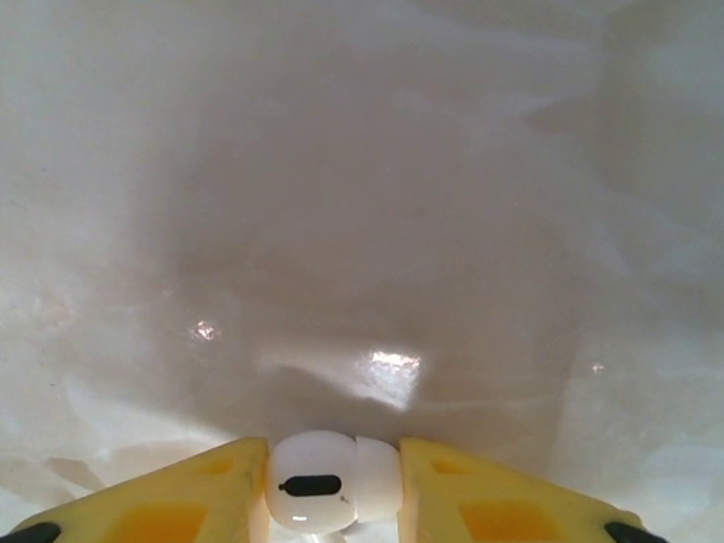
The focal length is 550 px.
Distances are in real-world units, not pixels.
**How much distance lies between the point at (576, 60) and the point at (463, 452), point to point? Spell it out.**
Six centimetres.

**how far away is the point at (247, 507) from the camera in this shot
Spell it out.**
Seven centimetres.

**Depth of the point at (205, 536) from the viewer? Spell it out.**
Six centimetres.

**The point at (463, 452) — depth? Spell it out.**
Eight centimetres.

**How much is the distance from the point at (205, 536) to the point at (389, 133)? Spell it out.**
Five centimetres.

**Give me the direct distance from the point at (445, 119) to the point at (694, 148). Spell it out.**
Three centimetres.

